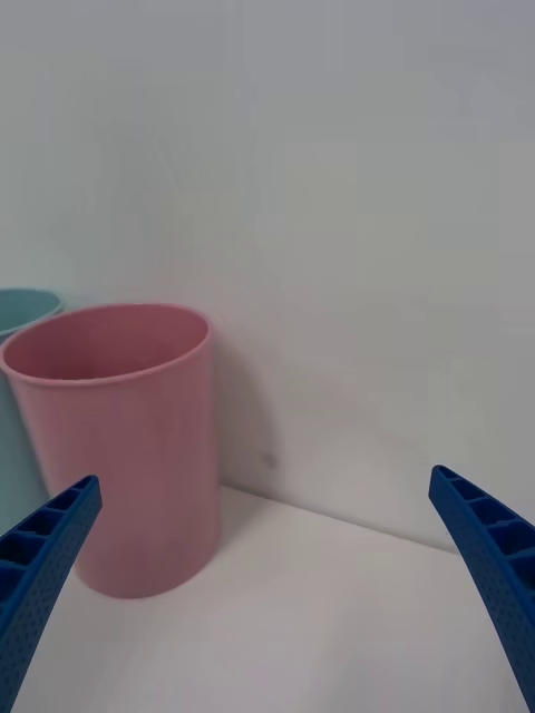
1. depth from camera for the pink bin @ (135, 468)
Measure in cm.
33.0 cm
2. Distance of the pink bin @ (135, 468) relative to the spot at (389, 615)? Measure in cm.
24.7 cm
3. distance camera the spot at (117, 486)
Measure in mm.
333 mm
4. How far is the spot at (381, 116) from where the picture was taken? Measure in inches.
12.1 in
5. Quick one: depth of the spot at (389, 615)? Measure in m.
0.368 m
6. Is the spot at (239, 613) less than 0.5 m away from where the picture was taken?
yes
